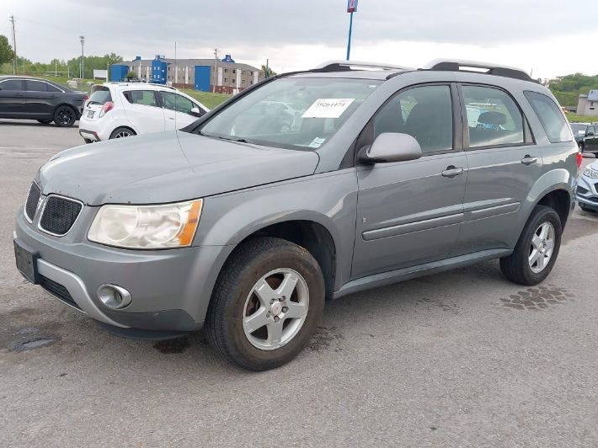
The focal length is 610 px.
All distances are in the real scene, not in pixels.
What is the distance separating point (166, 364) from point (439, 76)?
2.76 meters

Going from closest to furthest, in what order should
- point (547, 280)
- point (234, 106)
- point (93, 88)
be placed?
point (234, 106) < point (547, 280) < point (93, 88)

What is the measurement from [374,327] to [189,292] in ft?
5.30

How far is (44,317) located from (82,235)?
124 centimetres

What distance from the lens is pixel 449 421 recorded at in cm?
301

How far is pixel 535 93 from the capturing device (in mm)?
5344

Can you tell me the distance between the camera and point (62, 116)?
20.2m

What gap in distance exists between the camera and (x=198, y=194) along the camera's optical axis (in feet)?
10.1

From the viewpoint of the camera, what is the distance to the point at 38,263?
129 inches

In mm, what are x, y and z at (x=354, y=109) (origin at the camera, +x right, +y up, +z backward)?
(352, 734, -3935)

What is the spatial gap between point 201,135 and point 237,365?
1862 millimetres

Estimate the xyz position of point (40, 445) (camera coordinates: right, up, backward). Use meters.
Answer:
(-1.13, -0.96, -2.63)

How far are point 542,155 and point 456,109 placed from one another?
3.63ft

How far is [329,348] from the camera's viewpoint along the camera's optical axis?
3.81 m

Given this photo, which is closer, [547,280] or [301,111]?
[301,111]

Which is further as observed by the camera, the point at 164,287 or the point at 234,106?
the point at 234,106

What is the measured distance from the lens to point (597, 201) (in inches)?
363

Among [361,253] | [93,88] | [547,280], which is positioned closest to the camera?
[361,253]

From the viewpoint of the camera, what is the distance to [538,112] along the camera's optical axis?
5.27 meters

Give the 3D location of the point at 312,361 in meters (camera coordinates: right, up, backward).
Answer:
(0.08, -0.82, -3.61)

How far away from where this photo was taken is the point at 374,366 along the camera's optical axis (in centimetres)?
358

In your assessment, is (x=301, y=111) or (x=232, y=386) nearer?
(x=232, y=386)

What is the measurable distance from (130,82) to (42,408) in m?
11.6
